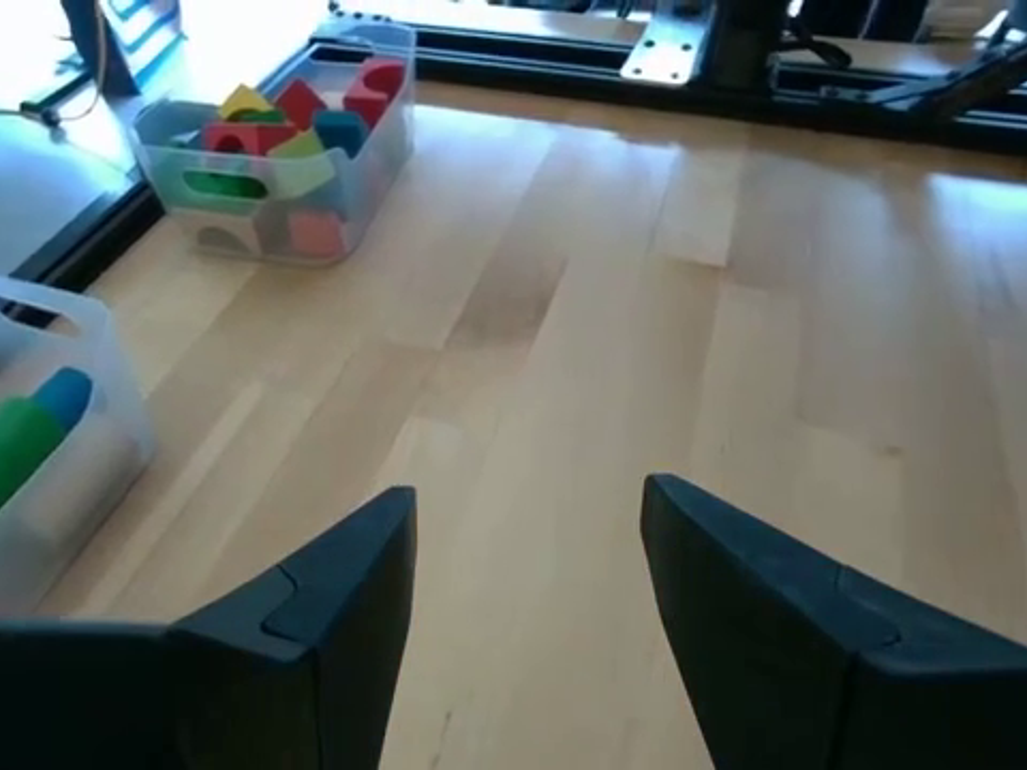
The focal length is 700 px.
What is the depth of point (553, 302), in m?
0.42
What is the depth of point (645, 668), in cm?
27.3
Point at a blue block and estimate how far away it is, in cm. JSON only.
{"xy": [339, 125], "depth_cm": 43.2}
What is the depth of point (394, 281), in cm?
43.7
